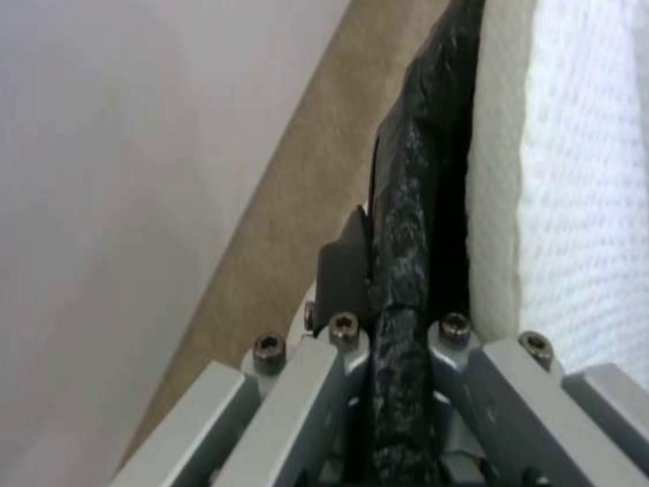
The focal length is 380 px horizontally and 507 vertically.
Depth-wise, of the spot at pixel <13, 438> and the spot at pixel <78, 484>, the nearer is the spot at pixel <13, 438>.
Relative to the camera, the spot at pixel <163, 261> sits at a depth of 48.3 cm.
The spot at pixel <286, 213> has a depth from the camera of 63.3 cm.
